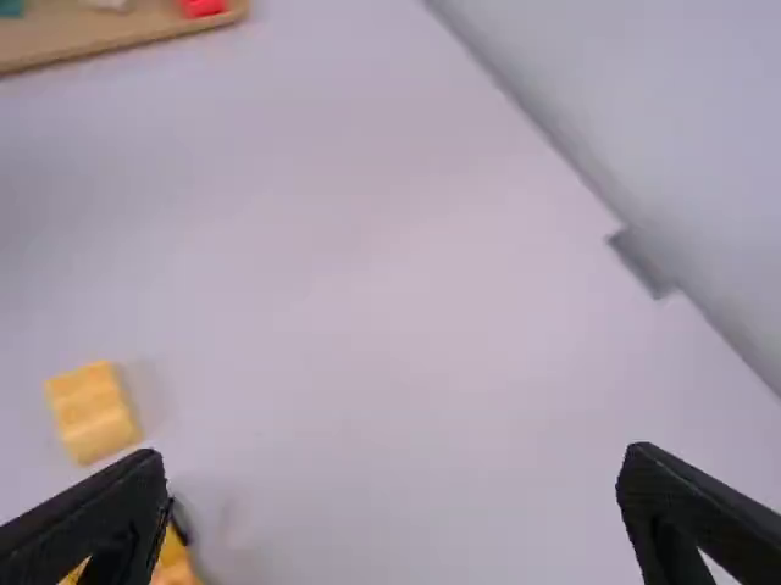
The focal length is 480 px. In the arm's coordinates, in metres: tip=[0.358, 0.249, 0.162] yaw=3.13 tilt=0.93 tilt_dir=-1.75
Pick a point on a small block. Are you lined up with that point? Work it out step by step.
Small block: at (93, 413)
Spot straight below the gripper: (319, 514)
Gap right in the image ≈ -0.122 m
Gap up in the image ≈ 0.046 m
Image right, in the arm's axes = (cos(yaw), sin(yaw)) = (cos(3.13), sin(3.13)) = (-1.000, 0.012)
Image up, in the arm's axes = (-sin(yaw), cos(yaw)) = (-0.012, -1.000)
Move = gap right × image right + gap up × image up = -0.122 × (-1.000, 0.012) + 0.046 × (-0.012, -1.000) = (0.121, -0.047) m
New position = tip + move = (0.358, 0.249) + (0.121, -0.047) = (0.479, 0.202) m
Distance to move = √(0.121² + (-0.047)²) = 0.130 m
Lined up (within 0.02 m)? 0.130 ≥ 0.02, so no
